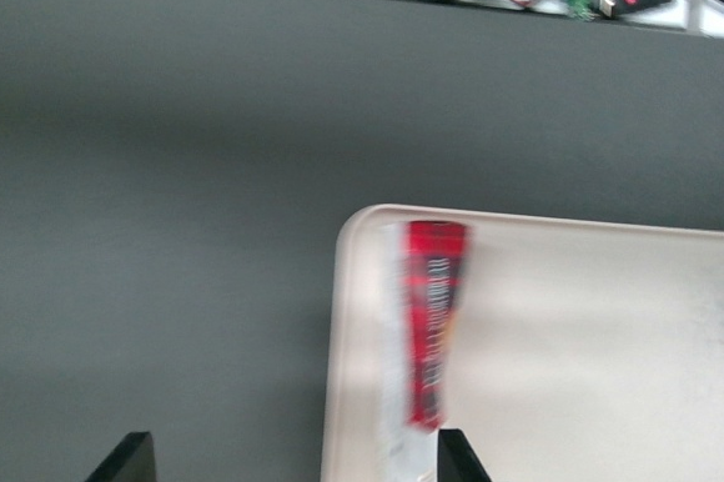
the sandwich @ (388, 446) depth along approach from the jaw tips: not in the image
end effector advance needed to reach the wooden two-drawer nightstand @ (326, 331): not found
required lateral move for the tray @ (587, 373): right
